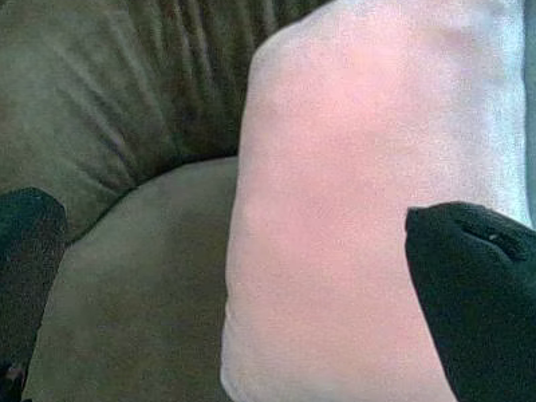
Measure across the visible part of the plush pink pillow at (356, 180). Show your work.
Actual size ≈ 22.2 cm
Edges: (240, 169), (525, 198)
Size in pixels = √((525 − 240)² + (198 − 169)²) = 286 px
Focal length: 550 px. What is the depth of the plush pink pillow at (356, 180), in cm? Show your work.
Distance from the camera = focal length × actual size / size in pixels = 550 × 22.2 / 286 = 42.7 cm
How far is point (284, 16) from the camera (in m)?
0.704
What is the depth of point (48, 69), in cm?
68.5
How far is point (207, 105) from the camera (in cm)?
76.6
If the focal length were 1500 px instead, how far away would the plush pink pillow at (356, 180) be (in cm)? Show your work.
Distance from the camera = focal length × actual size / size in pixels = 1500 × 22.2 / 286 = 116.4 cm
